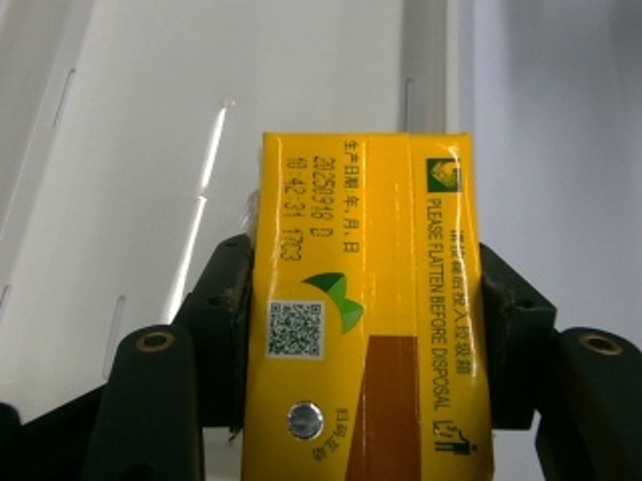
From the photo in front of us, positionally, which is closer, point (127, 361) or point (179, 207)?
point (127, 361)

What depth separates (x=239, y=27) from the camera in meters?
0.226

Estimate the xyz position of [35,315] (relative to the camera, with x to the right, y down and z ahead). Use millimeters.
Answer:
(-126, 33, 189)

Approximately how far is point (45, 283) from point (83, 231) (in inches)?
1.11

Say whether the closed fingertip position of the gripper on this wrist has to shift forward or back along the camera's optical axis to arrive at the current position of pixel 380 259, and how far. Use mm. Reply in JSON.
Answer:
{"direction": "back", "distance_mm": 31}

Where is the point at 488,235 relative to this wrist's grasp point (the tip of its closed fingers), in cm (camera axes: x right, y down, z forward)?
(6.5, -1.0, 7.4)

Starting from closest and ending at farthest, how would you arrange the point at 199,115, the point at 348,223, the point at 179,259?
the point at 348,223
the point at 179,259
the point at 199,115

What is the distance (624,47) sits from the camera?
0.209 metres

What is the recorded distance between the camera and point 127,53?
0.225m

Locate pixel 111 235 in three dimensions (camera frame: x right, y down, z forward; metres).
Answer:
(-0.096, -0.002, 0.197)

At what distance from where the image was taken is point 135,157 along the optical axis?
0.208 meters

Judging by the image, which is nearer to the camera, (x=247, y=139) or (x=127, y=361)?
(x=127, y=361)

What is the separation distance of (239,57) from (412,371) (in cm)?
19.4

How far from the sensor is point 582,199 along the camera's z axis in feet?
0.624

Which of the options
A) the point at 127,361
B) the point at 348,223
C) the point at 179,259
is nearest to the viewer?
the point at 127,361

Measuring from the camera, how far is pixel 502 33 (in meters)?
0.215

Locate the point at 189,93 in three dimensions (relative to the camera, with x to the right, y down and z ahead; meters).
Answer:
(-0.066, -0.074, 0.217)

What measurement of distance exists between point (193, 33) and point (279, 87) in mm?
58

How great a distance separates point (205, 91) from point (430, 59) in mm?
111

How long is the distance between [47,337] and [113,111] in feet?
0.370

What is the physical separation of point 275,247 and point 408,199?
2.8 cm

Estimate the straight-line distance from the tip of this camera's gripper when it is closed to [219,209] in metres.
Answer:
0.102

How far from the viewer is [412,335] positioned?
0.078 m

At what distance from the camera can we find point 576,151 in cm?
19.6

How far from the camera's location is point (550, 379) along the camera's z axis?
7.3 centimetres

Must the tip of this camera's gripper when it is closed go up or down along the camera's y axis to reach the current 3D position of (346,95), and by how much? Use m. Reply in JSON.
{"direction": "up", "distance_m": 0.078}
